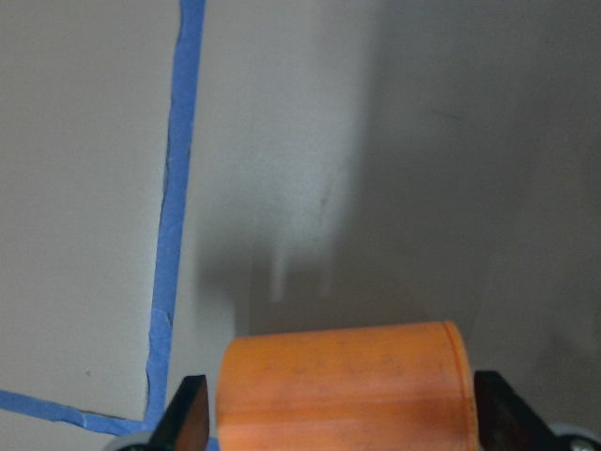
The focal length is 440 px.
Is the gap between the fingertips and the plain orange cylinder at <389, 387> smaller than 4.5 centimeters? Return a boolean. true
